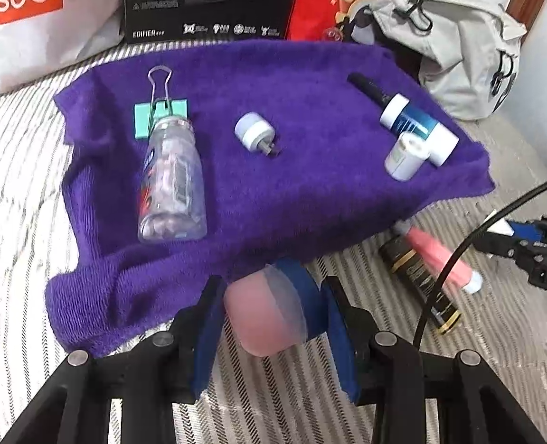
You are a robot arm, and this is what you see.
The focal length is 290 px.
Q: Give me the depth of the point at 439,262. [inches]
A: Maybe 7.4 inches.
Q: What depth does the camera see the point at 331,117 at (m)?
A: About 0.256 metres from the camera.
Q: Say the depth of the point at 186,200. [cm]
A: Estimated at 15.1 centimetres.
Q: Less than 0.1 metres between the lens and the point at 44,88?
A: No
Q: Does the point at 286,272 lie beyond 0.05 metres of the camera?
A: Yes
